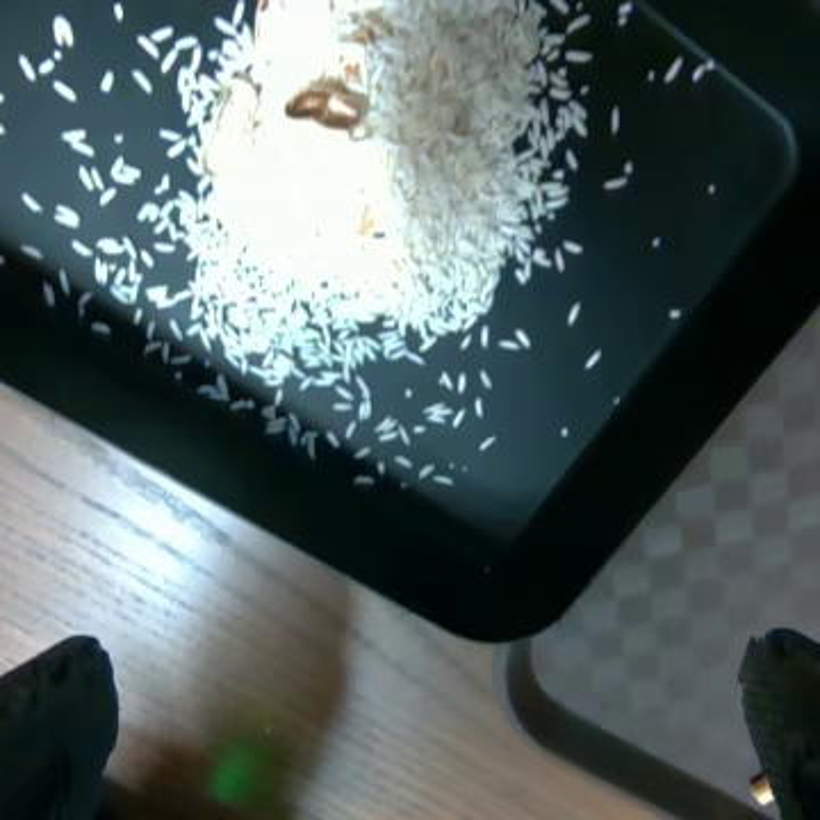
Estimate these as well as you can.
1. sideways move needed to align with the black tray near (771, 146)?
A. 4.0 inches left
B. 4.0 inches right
B. 4.0 inches right
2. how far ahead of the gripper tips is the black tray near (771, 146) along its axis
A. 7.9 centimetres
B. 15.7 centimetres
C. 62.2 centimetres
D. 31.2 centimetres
B. 15.7 centimetres
